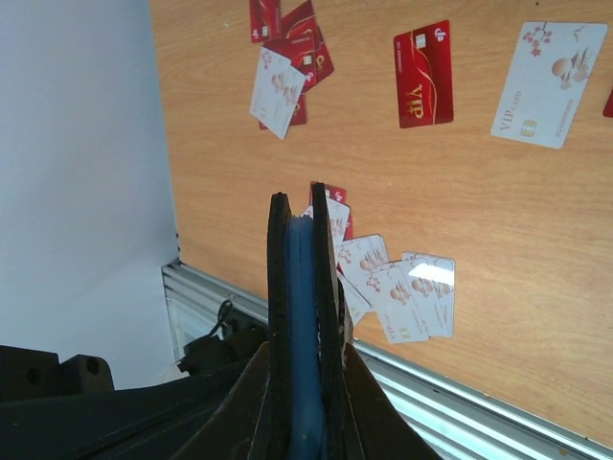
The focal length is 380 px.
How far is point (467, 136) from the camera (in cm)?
32.9
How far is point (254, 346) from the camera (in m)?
0.564
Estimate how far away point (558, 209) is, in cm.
29.5
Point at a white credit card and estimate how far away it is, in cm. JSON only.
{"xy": [556, 53], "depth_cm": 27.3}
